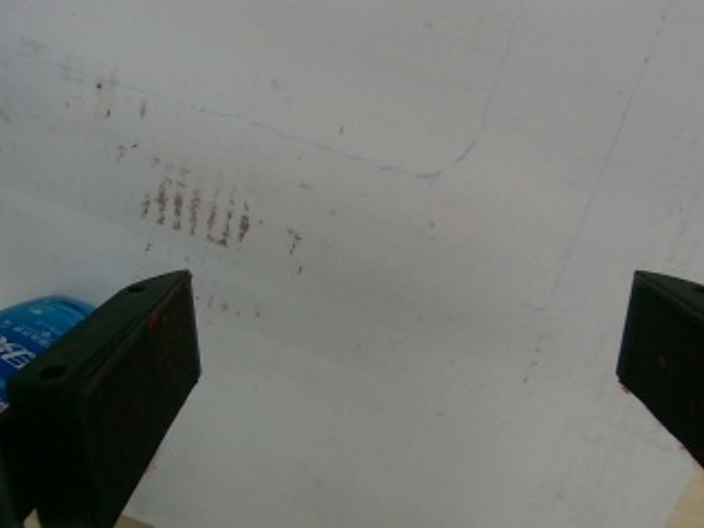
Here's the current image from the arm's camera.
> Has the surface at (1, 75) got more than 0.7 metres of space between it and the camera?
no
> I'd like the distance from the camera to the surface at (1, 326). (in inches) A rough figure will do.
11 inches
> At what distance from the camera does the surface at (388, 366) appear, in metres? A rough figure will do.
0.30 metres
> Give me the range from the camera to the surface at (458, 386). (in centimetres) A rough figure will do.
30 centimetres
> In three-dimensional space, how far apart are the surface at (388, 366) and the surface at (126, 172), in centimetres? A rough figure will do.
21 centimetres
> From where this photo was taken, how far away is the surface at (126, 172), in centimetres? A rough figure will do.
31 centimetres
